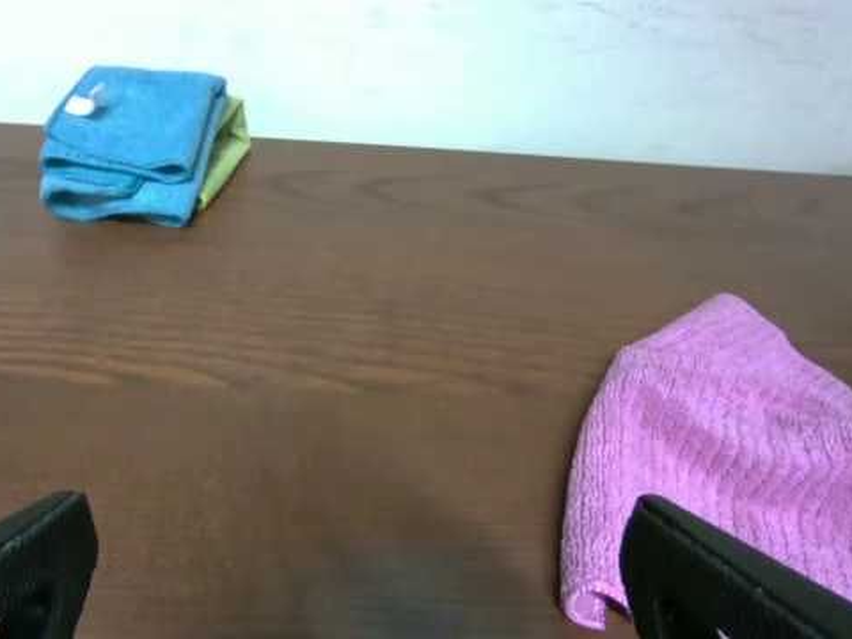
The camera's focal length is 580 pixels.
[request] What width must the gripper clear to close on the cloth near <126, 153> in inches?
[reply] Probably around 4.6 inches.
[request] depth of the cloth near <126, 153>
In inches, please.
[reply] Roughly 17.1 inches.
